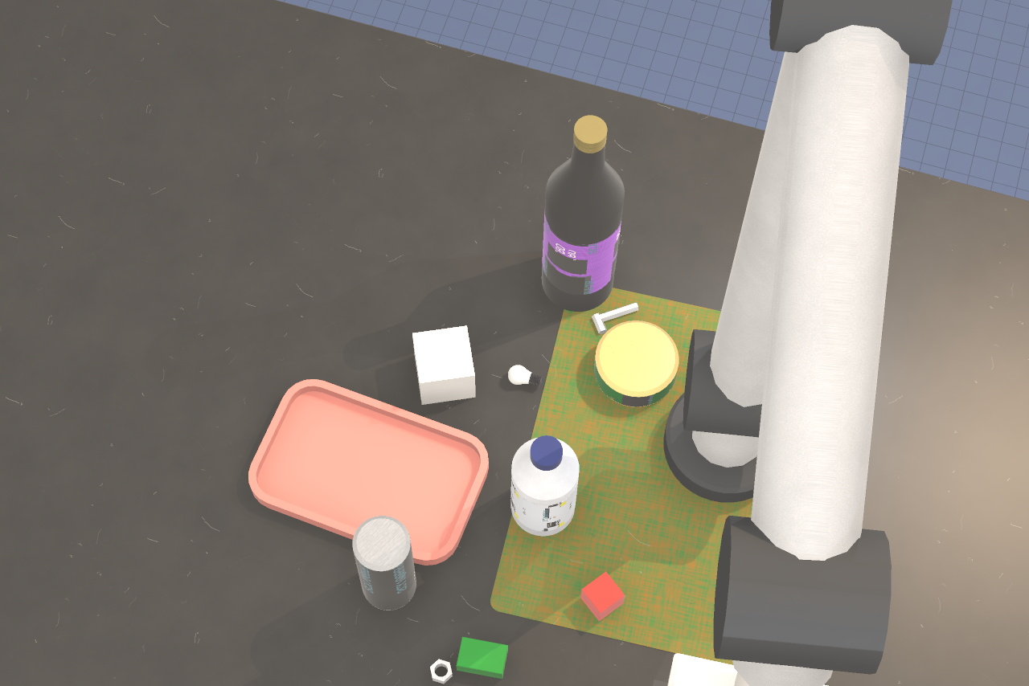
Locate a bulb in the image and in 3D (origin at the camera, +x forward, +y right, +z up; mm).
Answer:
(523, 376), at (1827, 9, -34)

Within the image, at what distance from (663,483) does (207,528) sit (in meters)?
0.456

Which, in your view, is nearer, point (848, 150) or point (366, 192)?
point (848, 150)

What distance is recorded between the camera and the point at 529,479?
5.484 ft

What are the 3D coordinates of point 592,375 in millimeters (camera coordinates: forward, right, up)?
(1846, 80, -34)

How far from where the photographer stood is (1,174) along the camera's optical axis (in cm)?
194.2

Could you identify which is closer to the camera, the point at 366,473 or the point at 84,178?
the point at 366,473

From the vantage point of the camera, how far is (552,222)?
1733 mm

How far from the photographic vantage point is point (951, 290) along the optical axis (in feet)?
6.206

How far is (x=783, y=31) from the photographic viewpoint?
3.675 ft

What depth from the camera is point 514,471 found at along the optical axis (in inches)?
66.40

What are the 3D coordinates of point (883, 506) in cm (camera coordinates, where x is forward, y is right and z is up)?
(179.0, 36.8, -16.3)

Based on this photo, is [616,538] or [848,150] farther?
[616,538]

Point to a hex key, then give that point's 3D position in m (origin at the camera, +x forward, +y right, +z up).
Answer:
(612, 315), at (1.866, 0.102, 0.029)

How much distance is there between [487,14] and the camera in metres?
2.791

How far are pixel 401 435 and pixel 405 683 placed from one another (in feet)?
0.830

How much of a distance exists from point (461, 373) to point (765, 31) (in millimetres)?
1203

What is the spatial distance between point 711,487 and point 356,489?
35.2cm

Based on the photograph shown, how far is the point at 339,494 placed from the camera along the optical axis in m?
1.788
